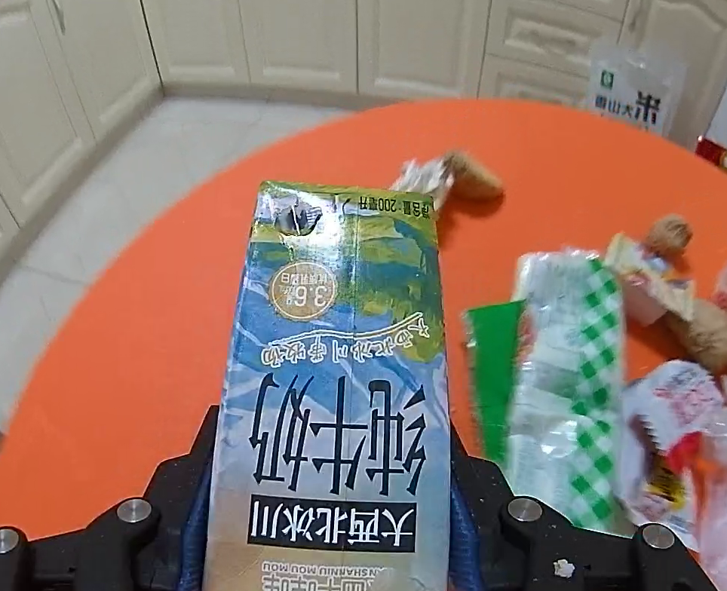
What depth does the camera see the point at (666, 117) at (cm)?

108.0 cm

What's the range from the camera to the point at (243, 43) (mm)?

1404 mm

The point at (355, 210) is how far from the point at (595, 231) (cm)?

19.2 cm

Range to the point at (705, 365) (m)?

0.182 m

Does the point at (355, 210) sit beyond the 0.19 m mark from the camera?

no

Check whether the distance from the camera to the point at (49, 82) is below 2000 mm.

yes

